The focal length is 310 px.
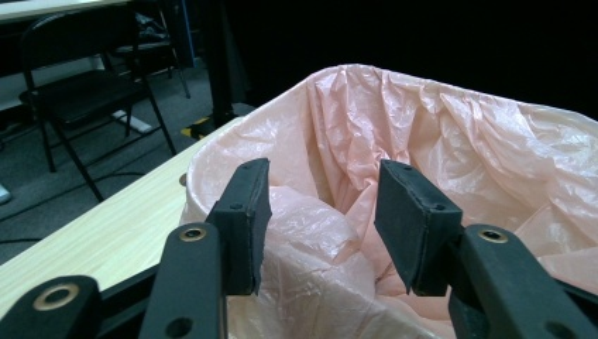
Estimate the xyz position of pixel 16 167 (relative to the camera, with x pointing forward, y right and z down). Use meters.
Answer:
(1.593, -1.482, -0.013)

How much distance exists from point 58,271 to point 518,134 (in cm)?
54.6

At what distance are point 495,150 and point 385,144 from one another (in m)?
0.066

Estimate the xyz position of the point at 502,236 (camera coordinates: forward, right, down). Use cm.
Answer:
(6.8, 4.6, 1.5)

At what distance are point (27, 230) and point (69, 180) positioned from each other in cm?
32.5

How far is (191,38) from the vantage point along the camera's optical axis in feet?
7.739

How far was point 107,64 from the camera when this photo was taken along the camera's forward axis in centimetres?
186.8

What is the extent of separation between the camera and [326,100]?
0.703 feet

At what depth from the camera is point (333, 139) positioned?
220mm

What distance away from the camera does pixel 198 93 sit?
2.280 metres

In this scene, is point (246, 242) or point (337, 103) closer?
point (246, 242)

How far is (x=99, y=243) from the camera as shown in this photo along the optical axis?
0.460 meters

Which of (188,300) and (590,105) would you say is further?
(590,105)

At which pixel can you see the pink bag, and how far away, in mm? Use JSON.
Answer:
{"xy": [439, 119], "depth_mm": 203}

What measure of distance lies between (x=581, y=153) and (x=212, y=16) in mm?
1668

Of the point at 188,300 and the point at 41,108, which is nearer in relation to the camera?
the point at 188,300

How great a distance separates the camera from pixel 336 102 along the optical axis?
216 millimetres

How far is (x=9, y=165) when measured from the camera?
62.92 inches
